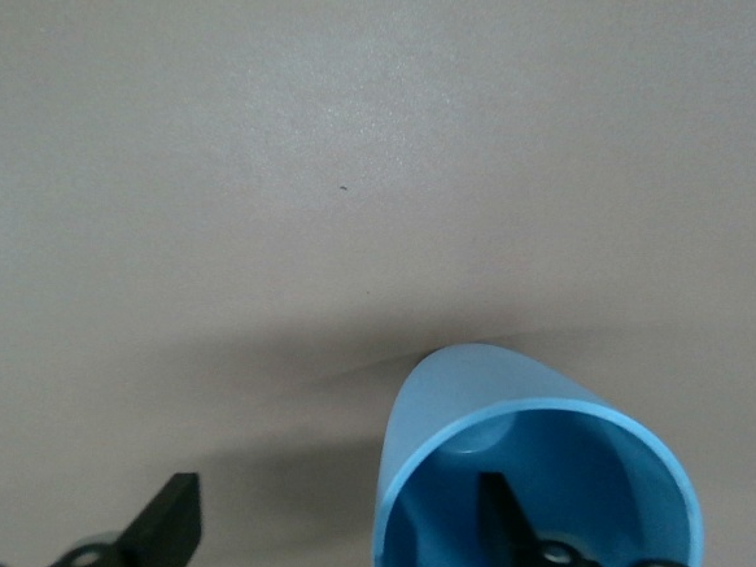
How far is the cup at pixel (536,487) from the end of the gripper fingers? In centimeters, please. Answer in JSON.
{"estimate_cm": 7.3}
